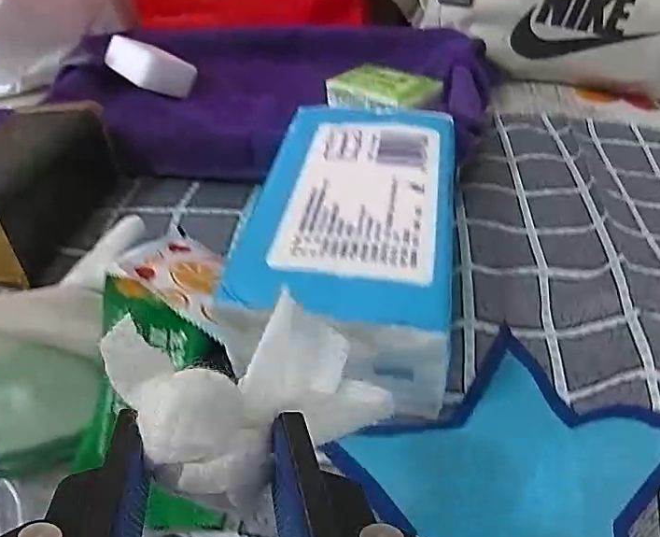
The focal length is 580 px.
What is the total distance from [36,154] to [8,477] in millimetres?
188

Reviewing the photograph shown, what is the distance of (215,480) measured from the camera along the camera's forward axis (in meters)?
0.111

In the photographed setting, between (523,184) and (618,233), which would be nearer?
(618,233)

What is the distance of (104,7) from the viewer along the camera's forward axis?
0.520m

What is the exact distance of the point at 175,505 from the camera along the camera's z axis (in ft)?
0.626

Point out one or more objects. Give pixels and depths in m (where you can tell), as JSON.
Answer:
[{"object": "crumpled white tissue", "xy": [209, 413], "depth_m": 0.116}, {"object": "green packet", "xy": [144, 319]}, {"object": "blue tissue pack", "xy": [349, 226], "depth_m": 0.238}]

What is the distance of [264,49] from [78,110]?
22.3 cm

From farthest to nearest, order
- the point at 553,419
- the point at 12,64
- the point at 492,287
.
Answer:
1. the point at 12,64
2. the point at 492,287
3. the point at 553,419

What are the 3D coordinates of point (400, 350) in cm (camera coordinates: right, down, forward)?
(2.6, 3.0, 21.0)

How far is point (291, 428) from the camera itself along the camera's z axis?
11.1cm

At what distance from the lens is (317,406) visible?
0.141 meters

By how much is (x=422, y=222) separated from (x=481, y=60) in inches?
10.67

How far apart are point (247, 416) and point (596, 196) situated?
0.292m

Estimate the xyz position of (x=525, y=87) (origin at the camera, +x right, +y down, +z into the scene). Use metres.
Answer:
(0.179, -0.158, 0.477)

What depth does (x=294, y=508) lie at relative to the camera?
0.090m

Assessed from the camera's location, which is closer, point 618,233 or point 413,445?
point 413,445

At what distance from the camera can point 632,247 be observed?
11.87 inches

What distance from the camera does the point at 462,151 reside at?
32.8 cm
